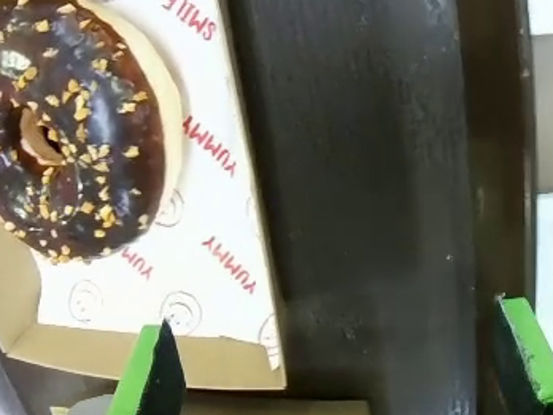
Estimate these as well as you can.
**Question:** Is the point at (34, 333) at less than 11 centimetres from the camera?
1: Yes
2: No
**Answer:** 2: No

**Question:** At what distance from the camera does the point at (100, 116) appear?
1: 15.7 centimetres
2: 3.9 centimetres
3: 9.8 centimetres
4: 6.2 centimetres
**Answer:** 1: 15.7 centimetres

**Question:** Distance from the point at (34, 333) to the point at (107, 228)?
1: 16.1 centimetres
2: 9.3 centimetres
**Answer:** 2: 9.3 centimetres

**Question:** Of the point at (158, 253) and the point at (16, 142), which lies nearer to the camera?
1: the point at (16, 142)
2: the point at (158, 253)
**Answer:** 1: the point at (16, 142)

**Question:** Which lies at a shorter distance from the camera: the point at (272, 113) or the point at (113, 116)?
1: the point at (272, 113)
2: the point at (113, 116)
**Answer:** 2: the point at (113, 116)

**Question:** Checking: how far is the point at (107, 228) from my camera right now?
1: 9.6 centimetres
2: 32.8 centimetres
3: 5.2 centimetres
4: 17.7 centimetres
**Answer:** 4: 17.7 centimetres

